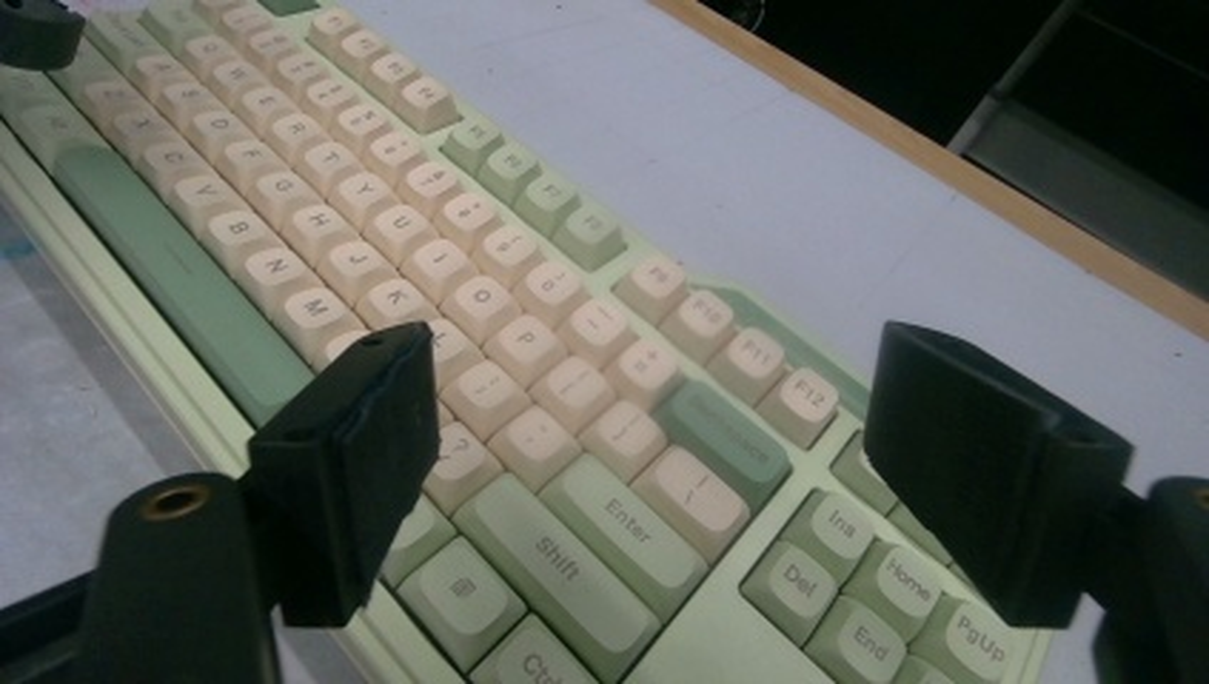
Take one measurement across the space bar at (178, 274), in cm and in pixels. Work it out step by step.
Physical size ≈ 1.7 cm
Endpoints: (152, 297), (204, 252)
Apparent size = √((204 − 152)² + (297 − 252)²) = 69 px
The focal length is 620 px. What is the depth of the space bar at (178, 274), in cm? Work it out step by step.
Depth = focal length × physical size / apparent size = 620 × 1.7 / 69 = 15.3 cm
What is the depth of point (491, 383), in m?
0.161
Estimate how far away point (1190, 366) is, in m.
0.302
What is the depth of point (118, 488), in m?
0.152
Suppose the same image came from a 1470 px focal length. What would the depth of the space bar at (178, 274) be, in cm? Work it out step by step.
Depth = focal length × physical size / apparent size = 1470 × 1.7 / 69 = 36.2 cm
